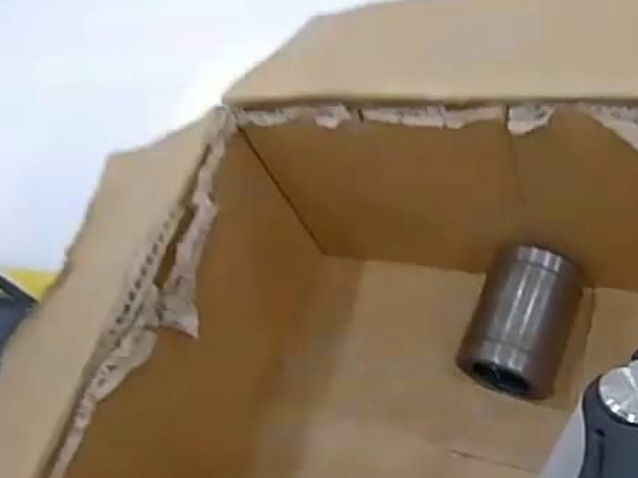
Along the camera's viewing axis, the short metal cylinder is 14.1 inches out.
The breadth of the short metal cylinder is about 2.1 inches.
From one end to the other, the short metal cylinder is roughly 3.3 inches.
